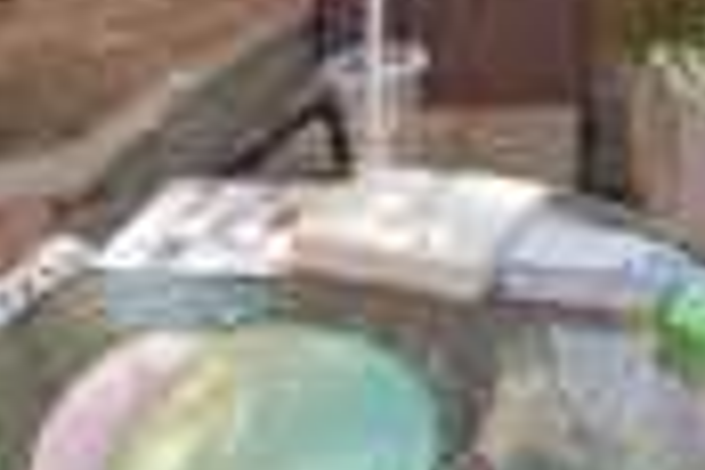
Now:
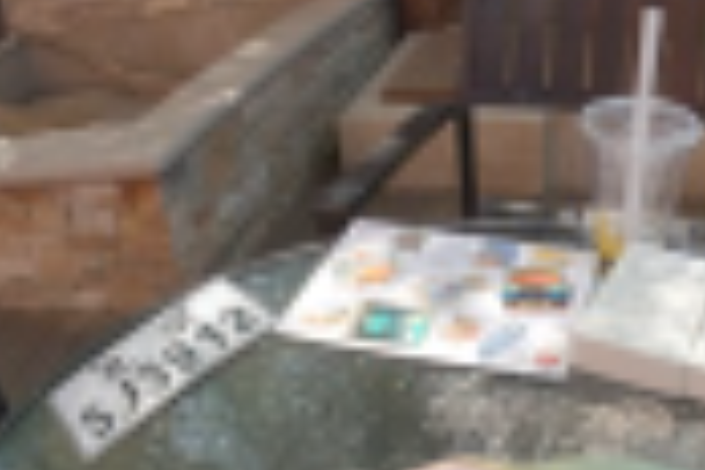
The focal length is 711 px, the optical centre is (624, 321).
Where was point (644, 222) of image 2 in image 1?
[387, 150]
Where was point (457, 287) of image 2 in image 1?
[231, 219]
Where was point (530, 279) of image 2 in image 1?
[292, 208]
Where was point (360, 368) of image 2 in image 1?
[141, 284]
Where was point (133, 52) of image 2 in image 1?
[79, 93]
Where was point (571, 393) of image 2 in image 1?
[289, 286]
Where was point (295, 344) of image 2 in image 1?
[101, 272]
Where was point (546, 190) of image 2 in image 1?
hidden
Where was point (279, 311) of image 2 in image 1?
[98, 251]
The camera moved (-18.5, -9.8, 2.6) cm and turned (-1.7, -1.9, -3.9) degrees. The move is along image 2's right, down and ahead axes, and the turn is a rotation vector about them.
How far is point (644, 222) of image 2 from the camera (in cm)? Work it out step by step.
Same point in image 1: (387, 150)
Lens distortion: too large to triangulate
Depth by eye ≈ 54.7 cm
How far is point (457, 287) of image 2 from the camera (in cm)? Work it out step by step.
Same point in image 1: (231, 219)
Lens distortion: too large to triangulate
Depth by eye ≈ 51.5 cm
